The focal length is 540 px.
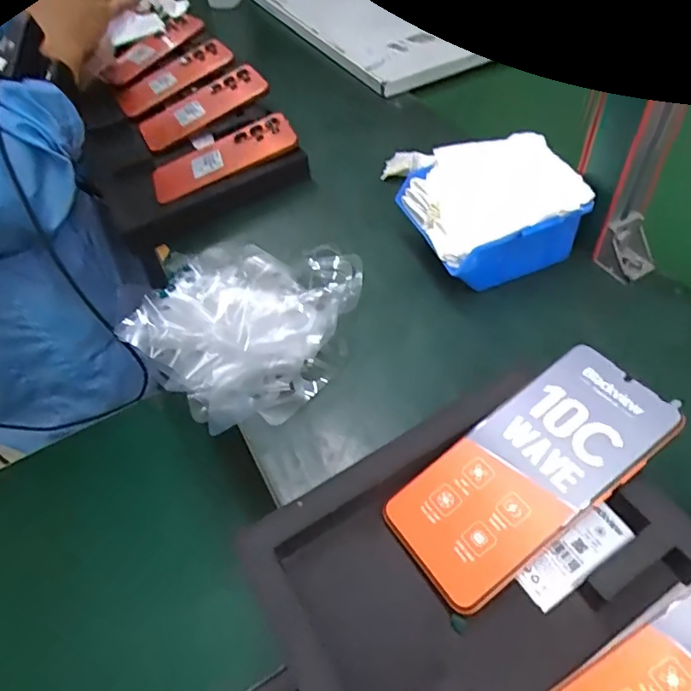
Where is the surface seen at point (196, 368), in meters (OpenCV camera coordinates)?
(-0.124, 0.020, 0.450)

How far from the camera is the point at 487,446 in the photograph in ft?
1.083

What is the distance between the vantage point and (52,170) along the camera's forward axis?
0.550 meters

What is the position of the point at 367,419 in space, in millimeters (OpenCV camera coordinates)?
(18, 61, 446)

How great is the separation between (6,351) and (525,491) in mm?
637

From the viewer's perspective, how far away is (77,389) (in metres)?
0.749

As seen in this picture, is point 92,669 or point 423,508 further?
point 92,669

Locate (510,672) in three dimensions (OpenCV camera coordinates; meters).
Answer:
(0.084, 0.166, 0.275)

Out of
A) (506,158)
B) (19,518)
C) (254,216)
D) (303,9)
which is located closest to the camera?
(506,158)

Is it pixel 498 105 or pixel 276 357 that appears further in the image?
pixel 498 105

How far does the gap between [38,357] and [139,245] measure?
0.227 meters

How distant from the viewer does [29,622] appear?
0.696 m

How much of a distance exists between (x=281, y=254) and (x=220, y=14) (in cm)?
55.8

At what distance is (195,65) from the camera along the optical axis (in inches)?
28.35

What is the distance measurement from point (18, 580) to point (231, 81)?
69.0 cm

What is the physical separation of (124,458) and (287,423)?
0.414 meters

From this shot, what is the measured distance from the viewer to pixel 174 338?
47.1cm

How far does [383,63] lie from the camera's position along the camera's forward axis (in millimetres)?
708

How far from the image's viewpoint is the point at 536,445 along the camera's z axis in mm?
322

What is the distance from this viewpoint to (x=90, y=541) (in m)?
0.735

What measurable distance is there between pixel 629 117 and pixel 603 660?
0.355 metres

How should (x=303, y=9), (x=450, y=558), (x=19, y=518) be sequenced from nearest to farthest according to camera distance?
(x=450, y=558), (x=19, y=518), (x=303, y=9)

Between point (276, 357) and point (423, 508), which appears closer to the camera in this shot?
point (423, 508)
